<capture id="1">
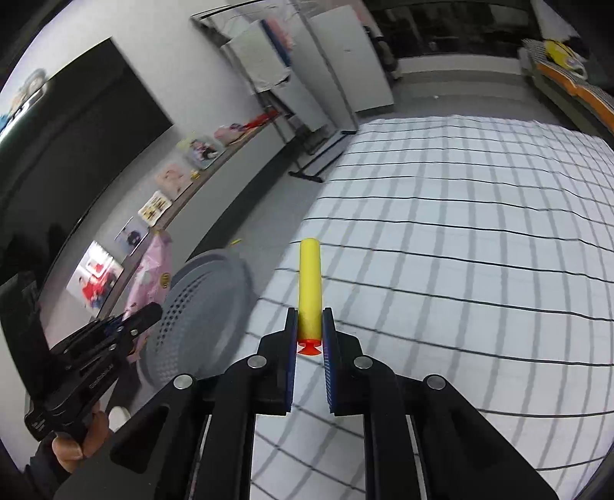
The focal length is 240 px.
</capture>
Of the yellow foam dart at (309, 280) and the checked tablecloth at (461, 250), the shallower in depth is the yellow foam dart.
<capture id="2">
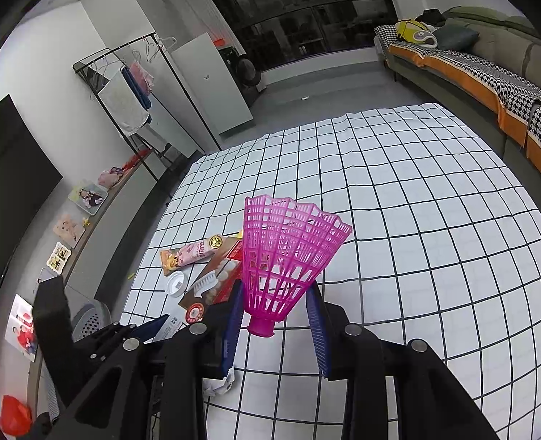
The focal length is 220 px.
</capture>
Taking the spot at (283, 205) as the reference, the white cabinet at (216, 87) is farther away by 1454 mm.
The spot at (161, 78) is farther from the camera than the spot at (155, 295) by 1046 mm.
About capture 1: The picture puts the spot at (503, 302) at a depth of 160 mm.
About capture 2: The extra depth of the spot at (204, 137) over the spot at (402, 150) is 1497 mm.
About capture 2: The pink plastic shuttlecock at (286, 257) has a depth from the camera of 101 mm.
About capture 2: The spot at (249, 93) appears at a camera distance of 2542 mm.
